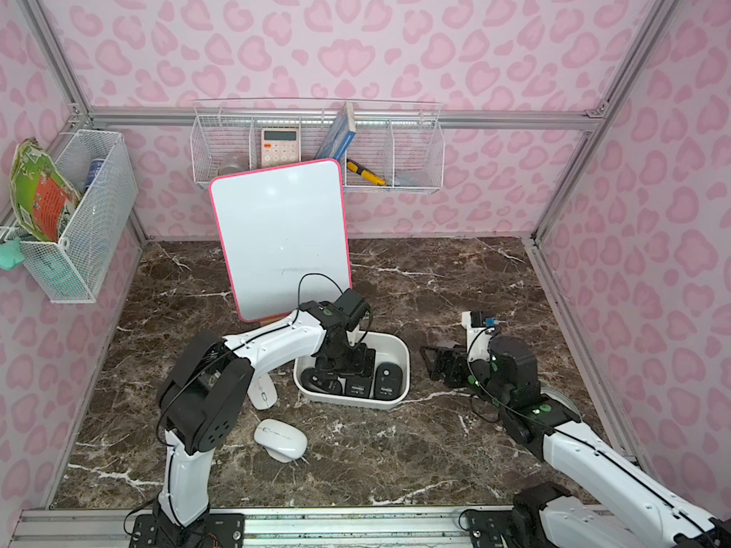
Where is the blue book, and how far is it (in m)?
(339, 137), 0.892 m
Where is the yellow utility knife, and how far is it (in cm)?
(368, 175), 100.1 cm
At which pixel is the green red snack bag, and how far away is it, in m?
(43, 197), 0.756 m
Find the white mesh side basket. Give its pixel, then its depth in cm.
(75, 269), 74.7 cm
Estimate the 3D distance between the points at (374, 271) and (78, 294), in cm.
71.1
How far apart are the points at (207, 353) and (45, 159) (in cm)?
52.6
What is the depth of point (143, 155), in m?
1.070
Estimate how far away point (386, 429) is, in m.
0.876
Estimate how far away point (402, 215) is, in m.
1.214
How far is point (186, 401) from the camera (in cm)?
51.8
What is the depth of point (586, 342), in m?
1.062
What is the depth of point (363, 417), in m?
0.891
